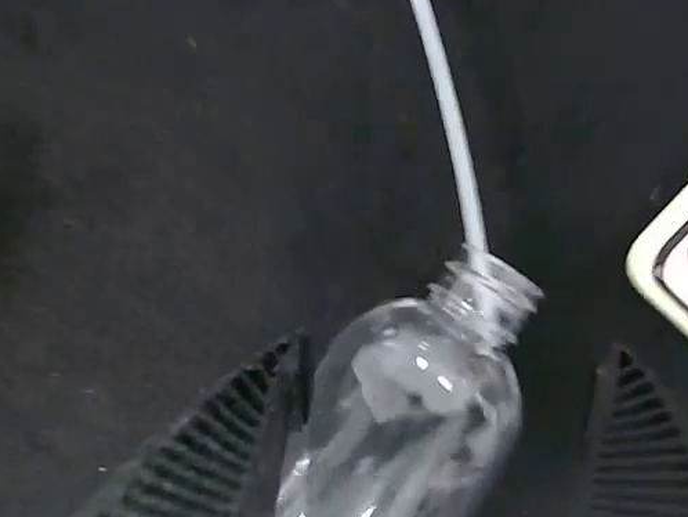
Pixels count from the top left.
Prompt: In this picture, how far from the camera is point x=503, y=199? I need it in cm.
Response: 14.4 centimetres

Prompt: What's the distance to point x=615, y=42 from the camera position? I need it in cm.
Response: 14.0 centimetres

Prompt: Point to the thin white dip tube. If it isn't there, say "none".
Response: x=449, y=111

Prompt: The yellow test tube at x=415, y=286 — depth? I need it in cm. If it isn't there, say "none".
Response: none

